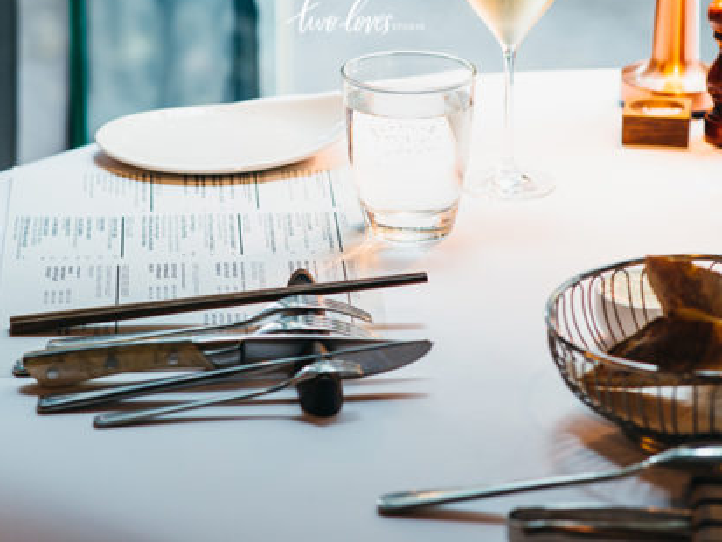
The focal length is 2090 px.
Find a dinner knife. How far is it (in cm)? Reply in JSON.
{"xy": [256, 369], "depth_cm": 114.5}
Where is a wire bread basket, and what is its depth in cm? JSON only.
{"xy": [701, 390], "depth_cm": 103.5}
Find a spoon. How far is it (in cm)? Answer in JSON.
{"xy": [665, 458], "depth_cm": 103.2}
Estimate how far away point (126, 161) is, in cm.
144.2
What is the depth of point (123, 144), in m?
1.469
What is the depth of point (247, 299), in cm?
120.9
